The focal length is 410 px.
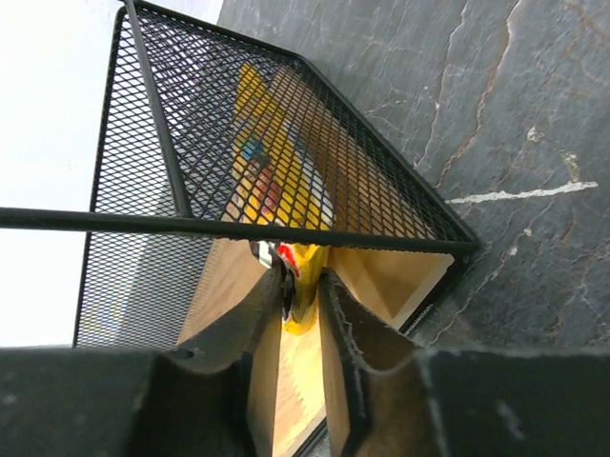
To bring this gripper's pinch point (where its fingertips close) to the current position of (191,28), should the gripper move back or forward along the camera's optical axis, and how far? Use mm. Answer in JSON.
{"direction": "forward", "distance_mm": 39}

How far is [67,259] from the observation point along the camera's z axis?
599 mm

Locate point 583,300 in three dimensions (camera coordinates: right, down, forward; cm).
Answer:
(7.2, 1.9, 10.5)

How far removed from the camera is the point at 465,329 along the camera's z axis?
13.4 cm

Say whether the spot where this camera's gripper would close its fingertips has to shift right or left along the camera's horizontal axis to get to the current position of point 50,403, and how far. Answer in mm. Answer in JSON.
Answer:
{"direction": "left", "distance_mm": 17}

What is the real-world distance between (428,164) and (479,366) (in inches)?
5.05

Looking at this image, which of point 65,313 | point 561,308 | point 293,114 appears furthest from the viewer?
point 65,313

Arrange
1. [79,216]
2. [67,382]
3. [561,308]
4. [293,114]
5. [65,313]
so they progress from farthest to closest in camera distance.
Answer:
[65,313], [293,114], [561,308], [79,216], [67,382]

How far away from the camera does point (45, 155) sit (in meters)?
0.463

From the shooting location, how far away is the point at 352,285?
168mm

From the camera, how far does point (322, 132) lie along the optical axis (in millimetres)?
161

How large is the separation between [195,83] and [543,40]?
11.3 centimetres

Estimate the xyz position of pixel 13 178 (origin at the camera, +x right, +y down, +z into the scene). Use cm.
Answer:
(-33.8, -5.8, 47.4)

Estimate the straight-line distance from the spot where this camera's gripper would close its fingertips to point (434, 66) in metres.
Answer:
0.093

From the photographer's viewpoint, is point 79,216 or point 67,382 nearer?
point 67,382

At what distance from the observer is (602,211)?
103mm

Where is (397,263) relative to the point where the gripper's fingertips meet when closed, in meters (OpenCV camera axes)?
(0.036, -0.005, 0.000)

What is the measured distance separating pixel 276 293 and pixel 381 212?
1.59 inches

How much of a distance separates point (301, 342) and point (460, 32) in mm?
143

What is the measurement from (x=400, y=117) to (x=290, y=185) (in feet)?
0.231

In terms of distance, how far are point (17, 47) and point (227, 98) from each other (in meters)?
0.342

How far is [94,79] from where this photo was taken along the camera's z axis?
413 mm

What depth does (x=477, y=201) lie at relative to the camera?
0.438ft

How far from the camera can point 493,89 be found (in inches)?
5.18

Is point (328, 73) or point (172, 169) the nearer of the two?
point (172, 169)

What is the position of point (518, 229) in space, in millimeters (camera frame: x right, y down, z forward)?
(63, 0, 121)

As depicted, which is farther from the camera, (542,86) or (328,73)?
(328,73)
